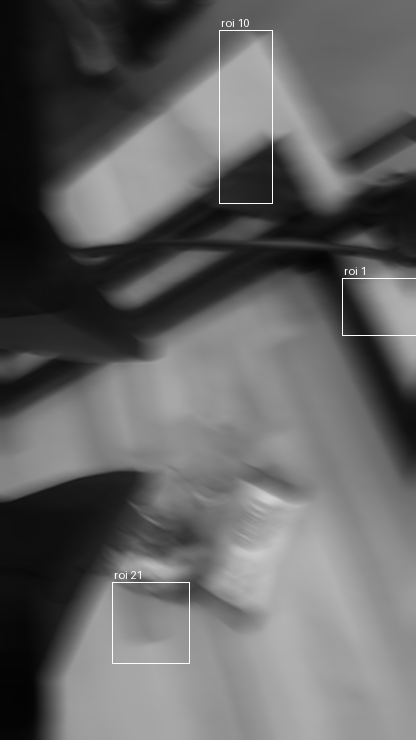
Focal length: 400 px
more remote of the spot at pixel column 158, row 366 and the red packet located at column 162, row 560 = The spot at pixel column 158, row 366
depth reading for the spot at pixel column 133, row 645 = 26 cm
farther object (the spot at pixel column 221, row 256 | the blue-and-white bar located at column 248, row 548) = The spot at pixel column 221, row 256
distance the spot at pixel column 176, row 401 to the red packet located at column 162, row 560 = 10 cm
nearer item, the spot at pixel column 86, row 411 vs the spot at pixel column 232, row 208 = The spot at pixel column 232, row 208
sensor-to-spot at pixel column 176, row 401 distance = 28 cm
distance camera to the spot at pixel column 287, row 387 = 25 cm
